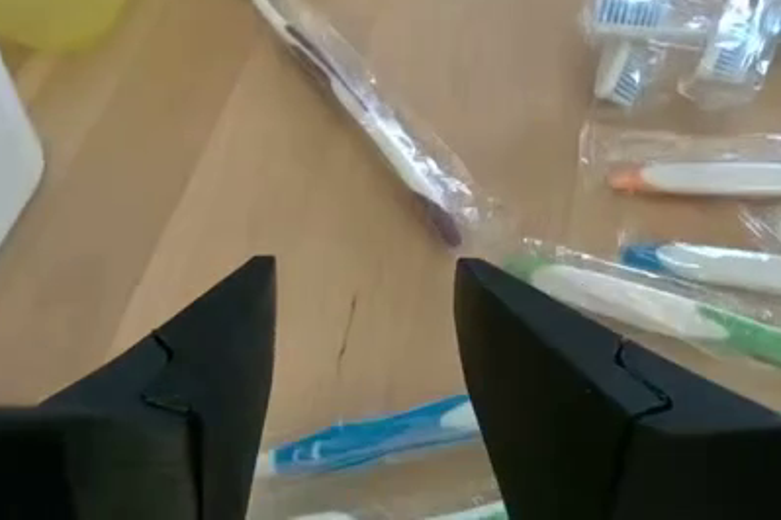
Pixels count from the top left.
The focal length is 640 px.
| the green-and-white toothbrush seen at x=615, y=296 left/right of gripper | Right |
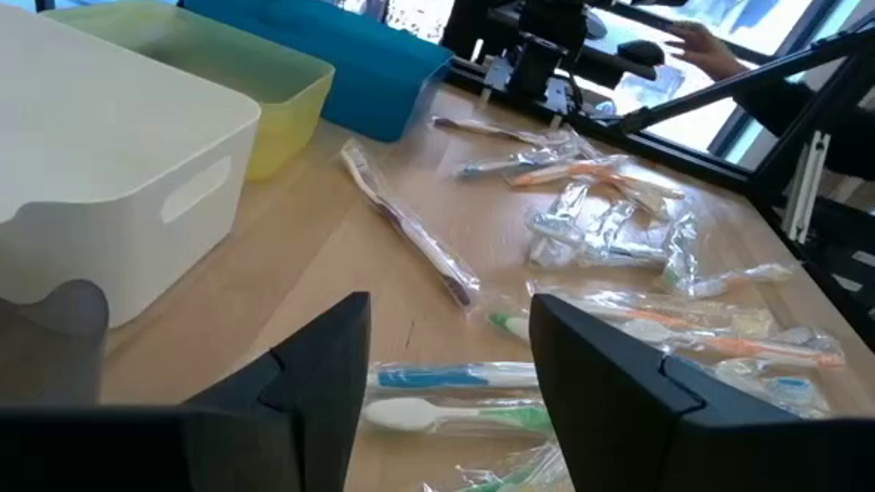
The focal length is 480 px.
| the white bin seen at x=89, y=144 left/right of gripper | Left |
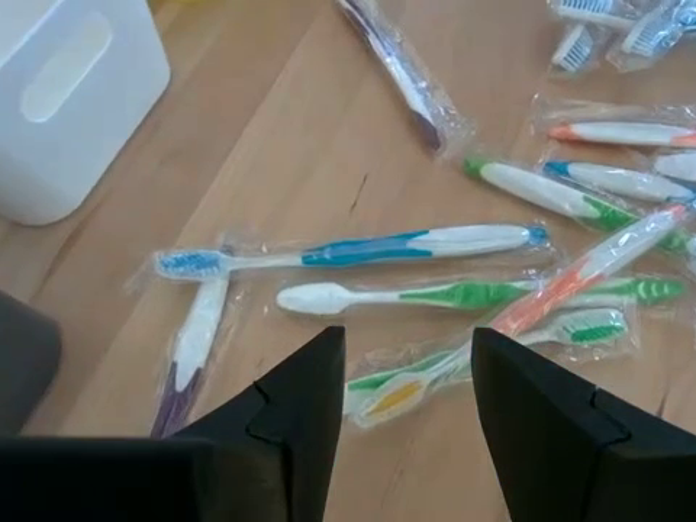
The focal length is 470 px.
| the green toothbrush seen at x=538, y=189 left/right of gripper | Right |
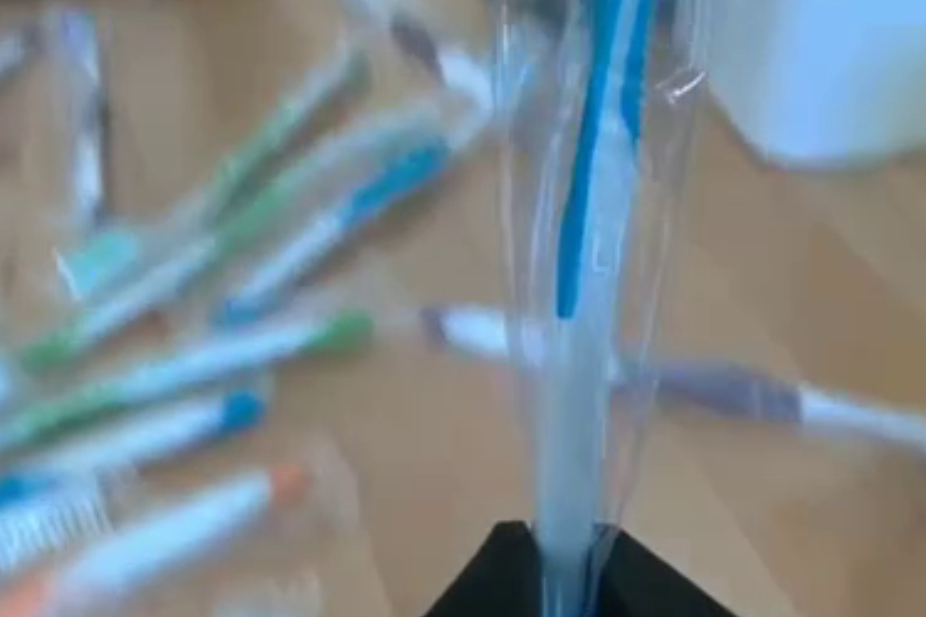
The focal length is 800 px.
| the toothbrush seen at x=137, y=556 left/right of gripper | Left |
